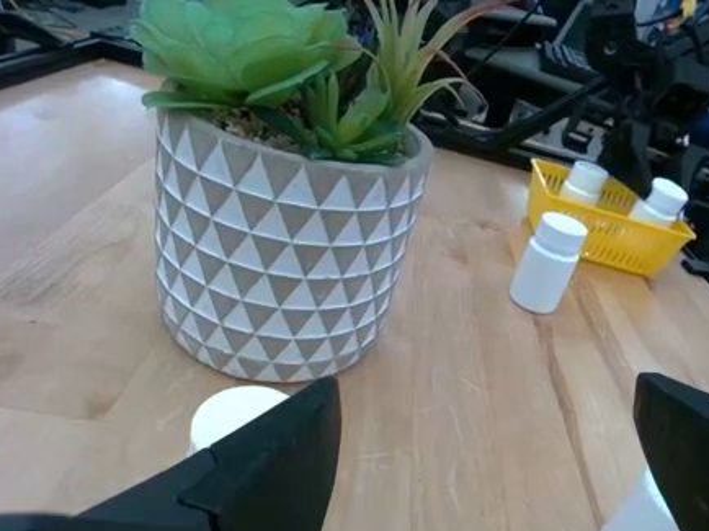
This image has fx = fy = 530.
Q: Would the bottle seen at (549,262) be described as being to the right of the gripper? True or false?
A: True
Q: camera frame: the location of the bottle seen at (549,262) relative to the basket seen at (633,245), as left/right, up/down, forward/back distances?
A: Left 0.10 meters, down 0.02 meters and back 0.11 meters
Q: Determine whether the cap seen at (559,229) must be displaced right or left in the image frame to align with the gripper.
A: Left
